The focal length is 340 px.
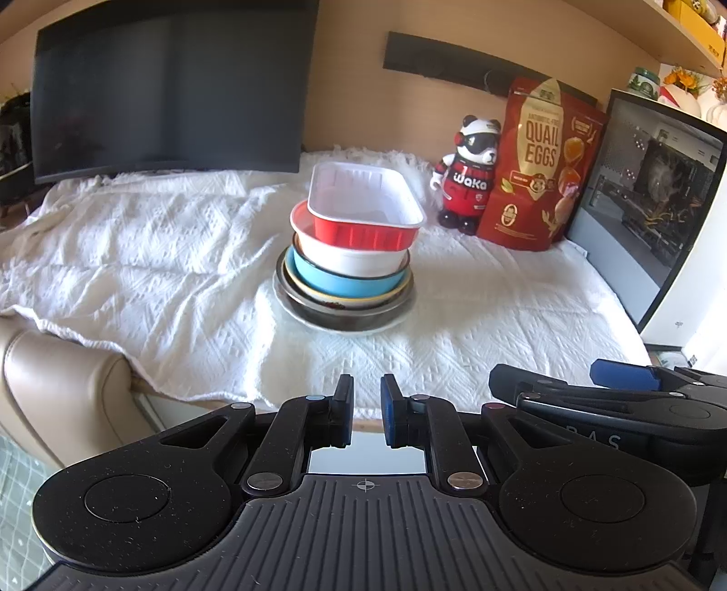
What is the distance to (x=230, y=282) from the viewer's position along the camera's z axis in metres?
0.42

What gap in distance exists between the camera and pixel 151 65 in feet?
1.46

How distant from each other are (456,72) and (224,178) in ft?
1.66

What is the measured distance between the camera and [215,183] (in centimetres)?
56.0

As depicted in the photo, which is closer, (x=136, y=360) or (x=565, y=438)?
(x=565, y=438)

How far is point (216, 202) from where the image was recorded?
53.9 cm

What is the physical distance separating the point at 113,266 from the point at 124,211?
0.15 metres

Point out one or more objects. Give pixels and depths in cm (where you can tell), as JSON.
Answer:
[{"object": "dark metal dish", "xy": [341, 314], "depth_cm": 36.0}, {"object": "blue bowl", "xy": [336, 280], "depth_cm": 35.5}, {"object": "dark monitor", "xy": [168, 87], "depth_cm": 47.8}, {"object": "white bowl", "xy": [350, 259], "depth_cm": 33.9}, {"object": "red quail-egg bag", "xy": [541, 168], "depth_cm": 55.0}, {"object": "beige cushion", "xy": [59, 387]}]

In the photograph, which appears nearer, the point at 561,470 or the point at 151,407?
the point at 561,470

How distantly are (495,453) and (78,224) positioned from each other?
72.0cm

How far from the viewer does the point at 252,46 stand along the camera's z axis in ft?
1.49

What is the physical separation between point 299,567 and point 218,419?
0.175ft

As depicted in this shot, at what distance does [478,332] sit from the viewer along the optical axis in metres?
0.45

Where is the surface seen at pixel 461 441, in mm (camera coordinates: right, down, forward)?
(23, 34, 74)

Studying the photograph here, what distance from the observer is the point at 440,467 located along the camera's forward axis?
0.06 m

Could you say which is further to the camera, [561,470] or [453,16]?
[453,16]

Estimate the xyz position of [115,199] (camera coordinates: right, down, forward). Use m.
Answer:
(-0.492, -0.197, 0.519)

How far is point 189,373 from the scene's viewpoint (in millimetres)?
326
